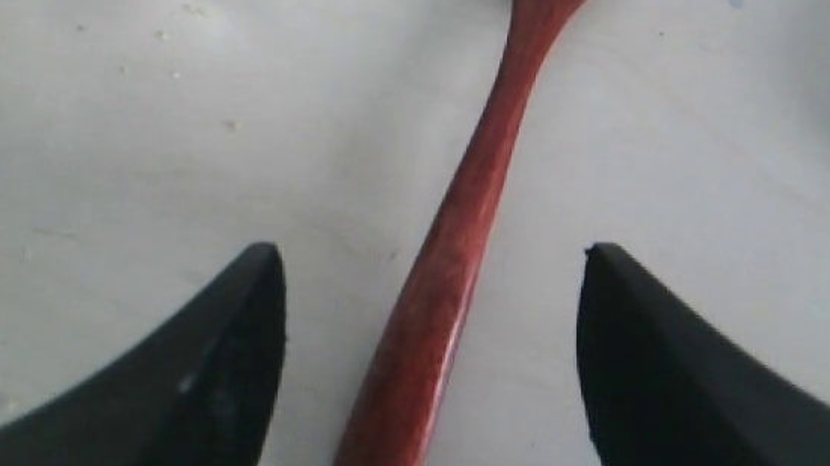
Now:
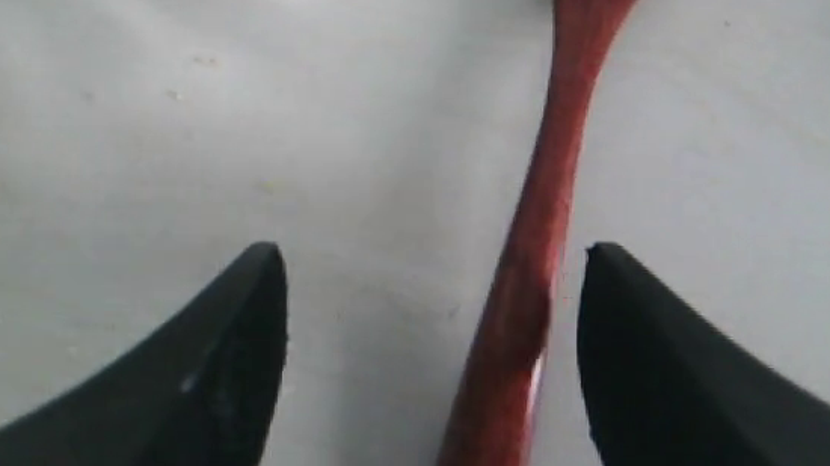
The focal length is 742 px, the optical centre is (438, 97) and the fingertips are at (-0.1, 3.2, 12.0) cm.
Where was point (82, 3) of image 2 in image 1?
out of view
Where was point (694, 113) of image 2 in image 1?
[625, 104]
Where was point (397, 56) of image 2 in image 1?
[370, 27]
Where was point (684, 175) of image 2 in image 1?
[610, 155]
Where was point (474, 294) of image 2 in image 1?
[411, 244]
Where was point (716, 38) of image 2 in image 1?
[650, 43]
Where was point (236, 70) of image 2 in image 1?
[220, 21]
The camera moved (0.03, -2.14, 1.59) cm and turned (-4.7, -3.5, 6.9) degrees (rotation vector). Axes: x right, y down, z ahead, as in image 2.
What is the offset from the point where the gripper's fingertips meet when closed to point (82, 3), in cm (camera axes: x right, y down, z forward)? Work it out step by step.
Same point in image 1: out of view, so can't triangulate
Depth by eye ≈ 17.4 cm
Right of the camera = (x - centre x) · depth / focal length = (82 - 438) · 17.4 / 742 = -8.3 cm
Down from the camera = (y - centre y) · depth / focal length = (3 - 97) · 17.4 / 742 = -2.2 cm
Offset = (right, down, depth) - fingertips = (-8.3, -2.2, 17.4) - (-0.1, 3.2, 12.0) = (-8.2, -5.4, 5.4) cm
Between the fingers? no
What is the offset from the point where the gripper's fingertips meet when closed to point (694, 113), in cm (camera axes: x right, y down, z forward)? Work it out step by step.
Same point in image 1: (625, 104)
Lens distortion: small
With the camera's turn undone = (625, 104) rotated by (4.7, 3.5, -6.9) degrees = (671, 17)
Disparity in y = 17 - 113 = -96 px
Pixels from centre = 17 - 97 = -80 px
Depth = (focal length · move down - pixels from centre · move ahead) / disparity = (742 · (-2.14) - (-80) · 1.59) / (-96) = (-1587.88 - (-127.2)) / (-96) = -1460.68 / (-96) = 15.2 cm
Right of the camera = (x - centre x) · depth / focal length = (694 - 438) · 15.2 / 742 = 5.2 cm
Down from the camera = (y - centre y) · depth / focal length = (113 - 97) · 15.2 / 742 = 0.3 cm
Offset = (right, down, depth) - fingertips = (5.2, 0.3, 15.2) - (-0.1, 3.2, 12.0) = (5.3, -2.9, 3.2) cm
Between the fingers? no
